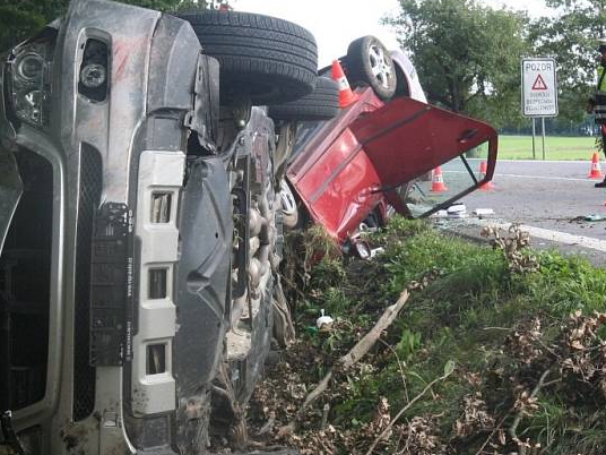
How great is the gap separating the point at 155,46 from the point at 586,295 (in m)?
2.04

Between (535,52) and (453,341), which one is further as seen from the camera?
(535,52)

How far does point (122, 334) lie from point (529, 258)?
241 cm

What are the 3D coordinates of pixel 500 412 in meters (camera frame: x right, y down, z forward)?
(0.65, 0.61, 3.36)

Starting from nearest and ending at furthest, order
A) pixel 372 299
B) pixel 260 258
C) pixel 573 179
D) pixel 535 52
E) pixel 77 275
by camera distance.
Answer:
pixel 77 275
pixel 260 258
pixel 372 299
pixel 573 179
pixel 535 52

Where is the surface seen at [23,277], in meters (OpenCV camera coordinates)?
(-0.73, 0.13, 2.76)

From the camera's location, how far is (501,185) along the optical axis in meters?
15.4

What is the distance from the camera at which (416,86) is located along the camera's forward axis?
7903mm

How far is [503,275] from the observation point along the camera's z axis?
4632mm

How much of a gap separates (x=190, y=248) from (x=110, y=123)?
0.42 metres

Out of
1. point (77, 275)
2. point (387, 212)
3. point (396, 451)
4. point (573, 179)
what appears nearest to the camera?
point (77, 275)

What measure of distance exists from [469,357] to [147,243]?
1790 millimetres

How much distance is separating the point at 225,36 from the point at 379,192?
3.54 m

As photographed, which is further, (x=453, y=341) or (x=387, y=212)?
(x=387, y=212)

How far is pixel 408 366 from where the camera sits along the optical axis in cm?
426

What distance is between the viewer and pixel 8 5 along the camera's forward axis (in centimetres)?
1132

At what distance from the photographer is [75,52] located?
2.69m

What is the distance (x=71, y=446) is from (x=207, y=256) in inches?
24.8

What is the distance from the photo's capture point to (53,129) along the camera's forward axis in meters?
2.68

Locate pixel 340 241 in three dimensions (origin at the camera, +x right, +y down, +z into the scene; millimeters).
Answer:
(236, 88, 6442)

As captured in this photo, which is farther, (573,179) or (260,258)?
(573,179)

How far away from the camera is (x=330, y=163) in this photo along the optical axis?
6260 mm

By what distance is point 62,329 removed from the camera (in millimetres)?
2647
